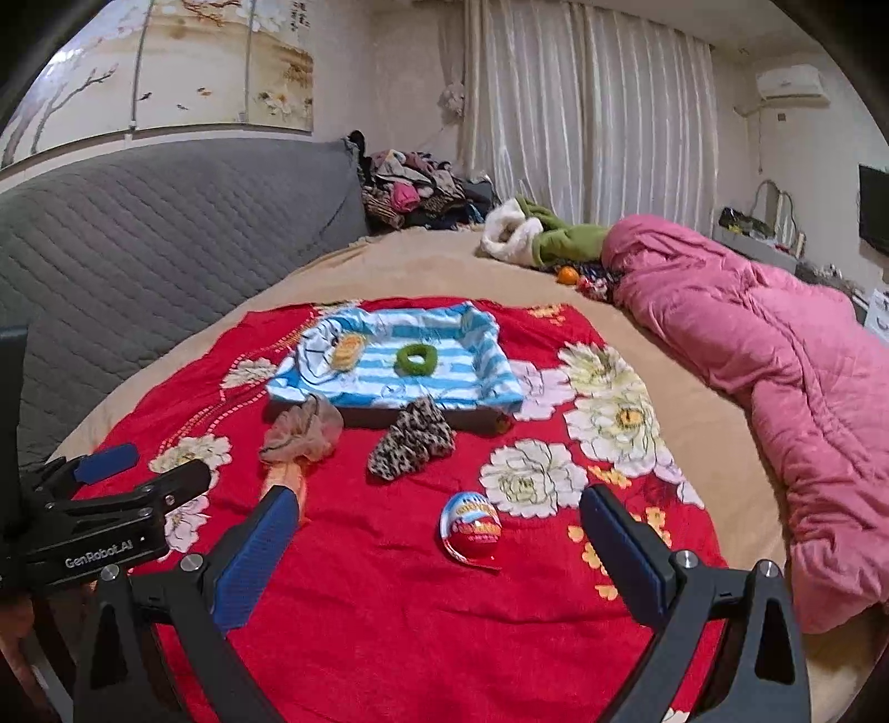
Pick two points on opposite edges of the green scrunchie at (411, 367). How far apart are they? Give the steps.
True size ≈ 6.1 cm
Edge pixels: (396, 359), (436, 359)
Size in the image = 436 − 396 = 40 px
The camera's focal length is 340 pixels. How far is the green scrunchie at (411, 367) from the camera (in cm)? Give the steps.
Depth = focal length × true size / size in the image = 340 × 6.1 / 40 = 51.9 cm
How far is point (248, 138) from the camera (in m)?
0.930
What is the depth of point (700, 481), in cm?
31.6
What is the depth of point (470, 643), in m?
0.199
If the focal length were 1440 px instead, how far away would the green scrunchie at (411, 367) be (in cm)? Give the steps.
Depth = focal length × true size / size in the image = 1440 × 6.1 / 40 = 219.6 cm
